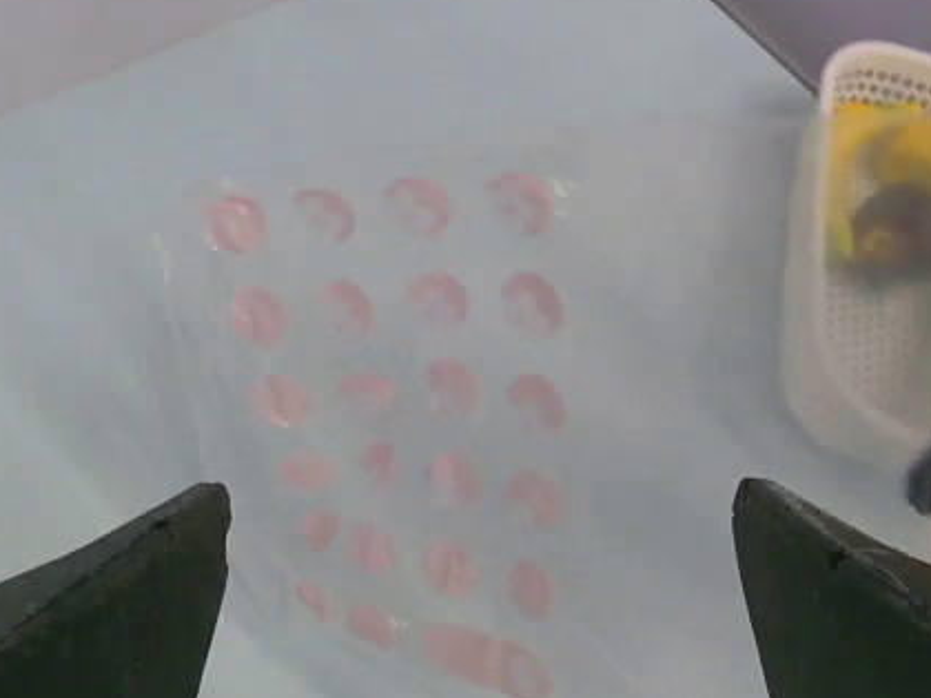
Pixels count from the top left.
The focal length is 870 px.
Prompt: Give the pixel coordinates of the basket.
Response: 816,371

